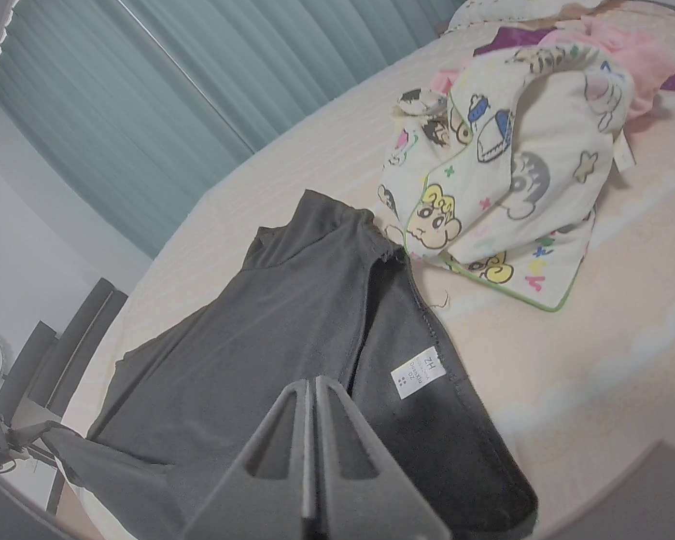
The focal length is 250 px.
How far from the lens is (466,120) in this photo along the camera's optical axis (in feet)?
0.46

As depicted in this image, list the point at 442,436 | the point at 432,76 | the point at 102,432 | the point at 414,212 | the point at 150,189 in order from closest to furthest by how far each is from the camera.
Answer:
the point at 442,436
the point at 414,212
the point at 102,432
the point at 432,76
the point at 150,189

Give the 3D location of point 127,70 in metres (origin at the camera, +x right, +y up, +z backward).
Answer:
(-1.261, 1.228, -0.922)

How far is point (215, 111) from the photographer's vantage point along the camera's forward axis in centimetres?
124.1

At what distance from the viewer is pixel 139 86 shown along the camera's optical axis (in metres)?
1.02

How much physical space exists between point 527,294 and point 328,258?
17.9 centimetres

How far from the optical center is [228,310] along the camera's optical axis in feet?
0.98

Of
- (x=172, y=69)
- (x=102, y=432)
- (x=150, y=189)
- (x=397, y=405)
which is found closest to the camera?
(x=397, y=405)

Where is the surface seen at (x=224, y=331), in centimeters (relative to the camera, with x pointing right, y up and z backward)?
(-13.4, -7.6, -27.9)

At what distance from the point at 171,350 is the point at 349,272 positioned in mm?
291

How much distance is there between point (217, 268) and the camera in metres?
0.43

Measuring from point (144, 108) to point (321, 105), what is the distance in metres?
1.16

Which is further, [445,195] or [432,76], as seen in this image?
[432,76]

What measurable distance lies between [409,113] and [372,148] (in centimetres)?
15.7

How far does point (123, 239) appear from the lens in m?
1.86

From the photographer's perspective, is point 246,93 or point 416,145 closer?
point 416,145

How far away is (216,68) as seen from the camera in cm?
106.2

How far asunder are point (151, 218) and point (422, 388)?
7.730 ft

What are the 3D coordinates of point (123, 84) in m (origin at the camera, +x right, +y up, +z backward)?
(-1.323, 1.172, -0.977)

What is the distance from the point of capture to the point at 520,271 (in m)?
0.14

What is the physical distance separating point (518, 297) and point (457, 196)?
0.07m

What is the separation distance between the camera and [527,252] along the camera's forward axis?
0.452ft

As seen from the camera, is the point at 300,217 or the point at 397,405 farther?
the point at 300,217
